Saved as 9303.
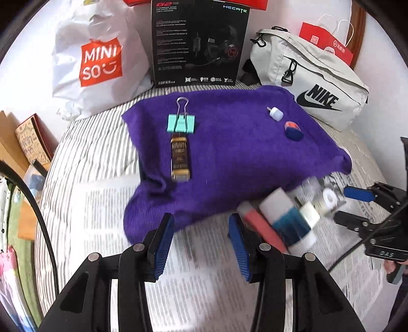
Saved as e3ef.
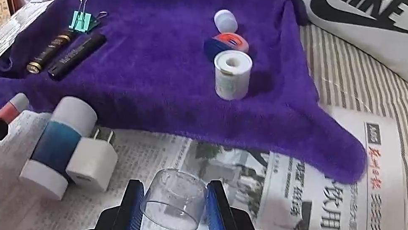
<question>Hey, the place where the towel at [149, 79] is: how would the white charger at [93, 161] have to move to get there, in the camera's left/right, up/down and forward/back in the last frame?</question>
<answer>right 31 millimetres, up 66 millimetres and forward 72 millimetres</answer>
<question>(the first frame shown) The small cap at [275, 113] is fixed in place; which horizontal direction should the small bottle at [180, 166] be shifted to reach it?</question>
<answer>right</answer>
